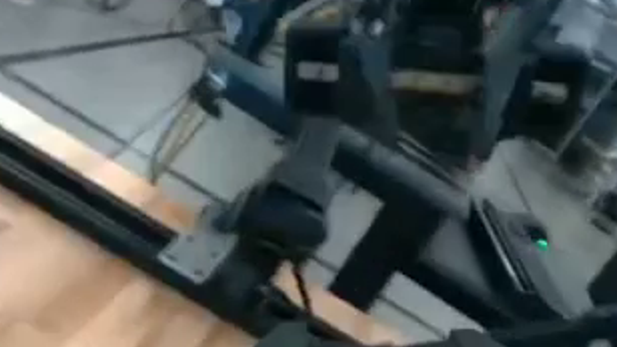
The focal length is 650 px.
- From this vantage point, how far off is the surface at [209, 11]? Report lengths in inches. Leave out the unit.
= 183.0
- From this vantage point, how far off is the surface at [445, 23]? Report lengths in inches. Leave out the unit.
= 16.1
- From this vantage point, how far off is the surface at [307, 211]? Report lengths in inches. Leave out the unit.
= 24.2
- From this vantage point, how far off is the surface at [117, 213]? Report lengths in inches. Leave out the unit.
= 27.6
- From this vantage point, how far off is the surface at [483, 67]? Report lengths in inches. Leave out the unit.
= 16.0
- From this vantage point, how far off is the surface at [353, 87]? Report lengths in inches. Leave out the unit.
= 15.8
